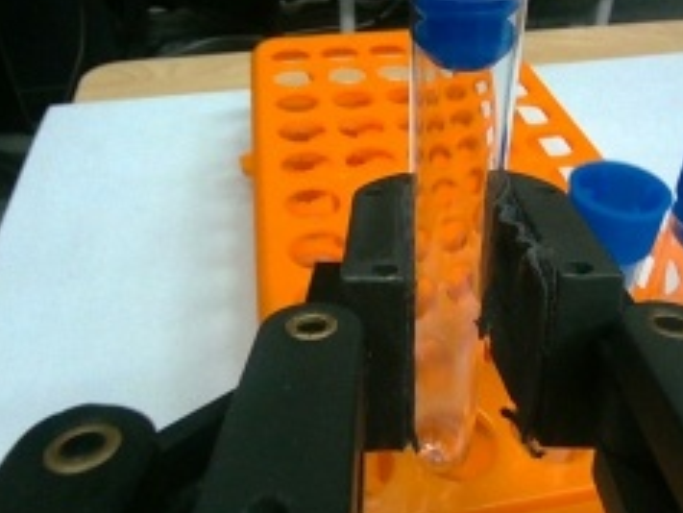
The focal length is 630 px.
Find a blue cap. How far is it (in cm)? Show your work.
Location: (618, 194)
Opposite edges: (596, 162), (653, 242)
Size in pixels = sqrt((653 - 596)^2 + (242 - 162)^2) = 98 px
Physical size: about 1.4 cm
Depth = focal length * physical size / size in pixels = 630 * 1.4 / 98 = 9.0 cm
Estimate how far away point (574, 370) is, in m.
0.078
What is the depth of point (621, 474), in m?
0.073
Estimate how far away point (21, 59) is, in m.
1.213
